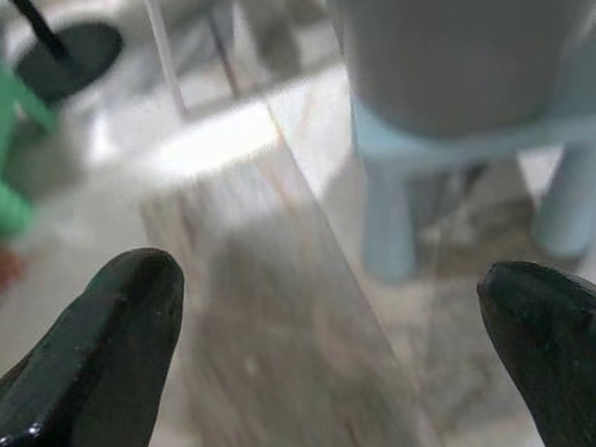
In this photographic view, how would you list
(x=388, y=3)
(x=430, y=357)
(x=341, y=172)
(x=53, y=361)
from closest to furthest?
1. (x=53, y=361)
2. (x=388, y=3)
3. (x=430, y=357)
4. (x=341, y=172)

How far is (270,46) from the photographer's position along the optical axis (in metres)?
1.124

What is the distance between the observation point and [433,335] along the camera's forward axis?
74.1 cm

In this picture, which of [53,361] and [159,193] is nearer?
[53,361]

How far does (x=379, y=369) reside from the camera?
2.411ft

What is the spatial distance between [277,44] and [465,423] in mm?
852

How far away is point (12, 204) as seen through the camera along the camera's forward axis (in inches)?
39.67

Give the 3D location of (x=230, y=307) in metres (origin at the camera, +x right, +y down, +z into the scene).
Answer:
(-0.113, 0.142, 0.837)

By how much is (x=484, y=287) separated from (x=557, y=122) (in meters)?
0.499

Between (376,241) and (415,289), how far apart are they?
0.120 metres

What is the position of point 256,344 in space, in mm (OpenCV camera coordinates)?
(-67, 195, 799)

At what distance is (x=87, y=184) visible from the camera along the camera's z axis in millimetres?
1046

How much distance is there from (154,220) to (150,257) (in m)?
0.894

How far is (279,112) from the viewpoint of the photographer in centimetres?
102.1

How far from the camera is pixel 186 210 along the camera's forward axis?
3.115 feet

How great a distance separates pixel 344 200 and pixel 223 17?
0.609 meters

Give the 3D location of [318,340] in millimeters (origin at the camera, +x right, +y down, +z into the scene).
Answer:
(33, 185, 779)

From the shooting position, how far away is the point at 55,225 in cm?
101.2

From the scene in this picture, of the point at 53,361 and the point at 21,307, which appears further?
the point at 21,307

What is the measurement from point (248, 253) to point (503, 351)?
2.603 feet

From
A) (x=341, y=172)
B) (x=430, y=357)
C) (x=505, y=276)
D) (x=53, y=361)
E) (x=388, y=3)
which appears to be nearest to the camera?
(x=53, y=361)

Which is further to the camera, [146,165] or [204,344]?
[146,165]

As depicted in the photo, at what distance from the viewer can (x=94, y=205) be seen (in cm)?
101.2
